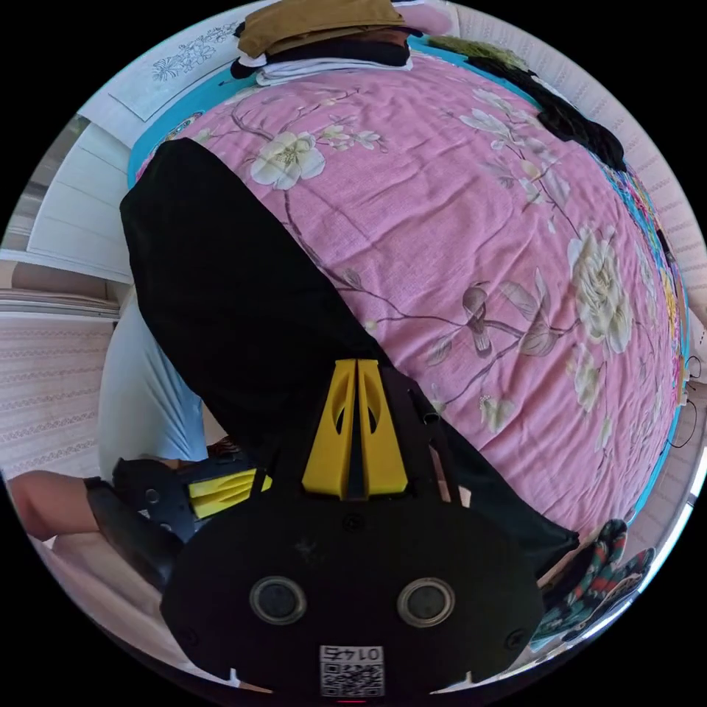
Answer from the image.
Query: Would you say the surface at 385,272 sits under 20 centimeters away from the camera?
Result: yes
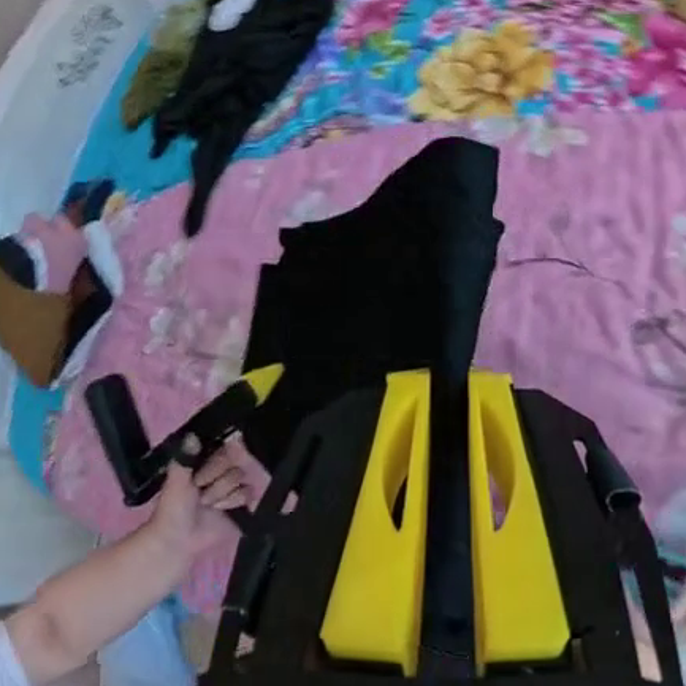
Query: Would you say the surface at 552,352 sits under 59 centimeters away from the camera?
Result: yes
